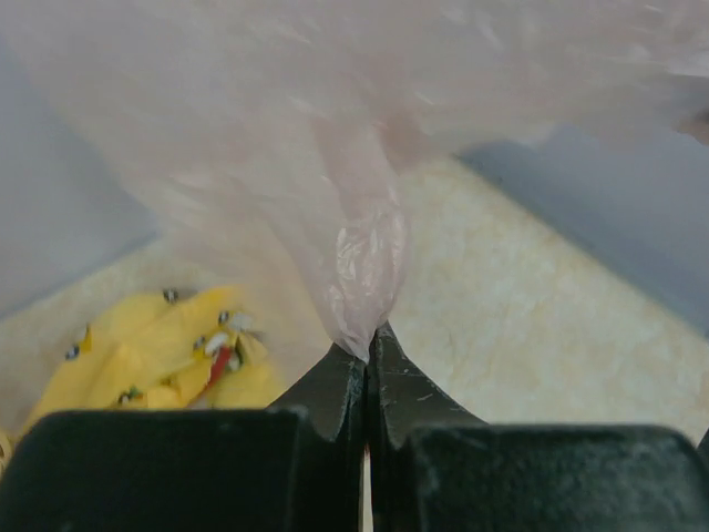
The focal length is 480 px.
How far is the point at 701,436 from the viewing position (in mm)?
588

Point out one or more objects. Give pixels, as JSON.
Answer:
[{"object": "bag", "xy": [369, 255]}]

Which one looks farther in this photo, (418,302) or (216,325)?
(418,302)

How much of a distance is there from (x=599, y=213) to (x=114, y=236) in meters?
0.748

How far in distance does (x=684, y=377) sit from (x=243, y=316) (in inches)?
23.28

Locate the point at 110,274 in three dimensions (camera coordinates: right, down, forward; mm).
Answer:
(-338, 11, 669)

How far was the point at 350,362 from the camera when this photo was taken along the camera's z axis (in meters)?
0.103

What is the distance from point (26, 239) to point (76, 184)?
0.293 ft

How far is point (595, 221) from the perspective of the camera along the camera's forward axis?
2.592 ft

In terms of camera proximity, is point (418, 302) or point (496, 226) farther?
point (496, 226)

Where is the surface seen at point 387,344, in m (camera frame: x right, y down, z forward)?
(0.008, 0.019, 0.117)

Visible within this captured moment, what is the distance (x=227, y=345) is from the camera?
0.554 metres

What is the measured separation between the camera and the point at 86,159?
567mm

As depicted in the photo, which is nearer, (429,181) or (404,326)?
(404,326)

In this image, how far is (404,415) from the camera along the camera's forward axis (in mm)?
76

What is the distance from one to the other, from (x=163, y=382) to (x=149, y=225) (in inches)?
9.58

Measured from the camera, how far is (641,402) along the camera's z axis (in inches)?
23.95

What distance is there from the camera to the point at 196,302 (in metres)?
0.609
